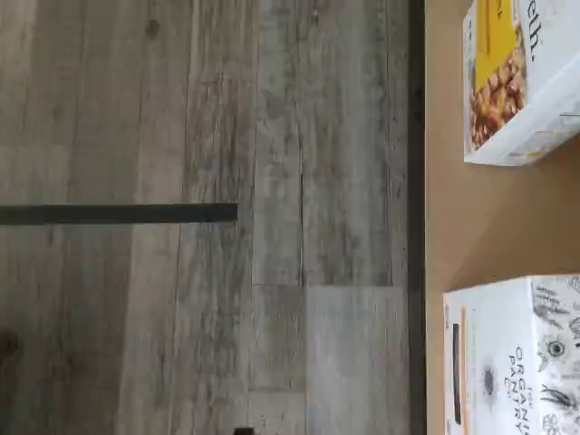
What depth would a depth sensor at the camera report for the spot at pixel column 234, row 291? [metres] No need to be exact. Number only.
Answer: 0.52
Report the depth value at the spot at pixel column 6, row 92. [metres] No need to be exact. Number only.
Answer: 0.55
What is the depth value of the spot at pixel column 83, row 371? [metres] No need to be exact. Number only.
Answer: 0.51
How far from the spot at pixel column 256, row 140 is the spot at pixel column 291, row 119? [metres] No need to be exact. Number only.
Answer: 0.04
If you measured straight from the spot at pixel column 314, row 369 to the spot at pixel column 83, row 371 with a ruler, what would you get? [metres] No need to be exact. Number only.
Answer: 0.22
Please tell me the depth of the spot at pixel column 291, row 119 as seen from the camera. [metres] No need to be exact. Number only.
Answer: 0.54
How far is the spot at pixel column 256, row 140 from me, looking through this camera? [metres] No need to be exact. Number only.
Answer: 0.54
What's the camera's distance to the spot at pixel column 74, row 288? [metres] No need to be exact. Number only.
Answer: 0.52
